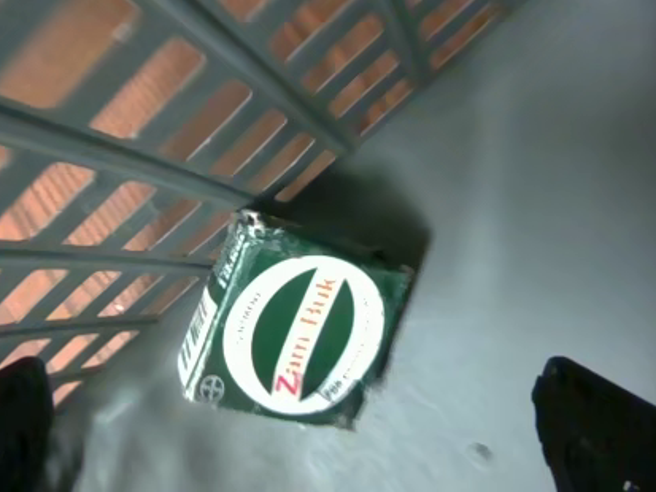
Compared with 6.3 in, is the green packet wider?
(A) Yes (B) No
(B) No
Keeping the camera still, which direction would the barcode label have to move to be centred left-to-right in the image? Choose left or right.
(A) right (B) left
(A) right
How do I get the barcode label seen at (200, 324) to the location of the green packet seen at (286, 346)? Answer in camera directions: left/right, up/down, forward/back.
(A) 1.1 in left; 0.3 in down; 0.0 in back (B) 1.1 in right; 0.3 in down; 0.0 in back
(B) 1.1 in right; 0.3 in down; 0.0 in back
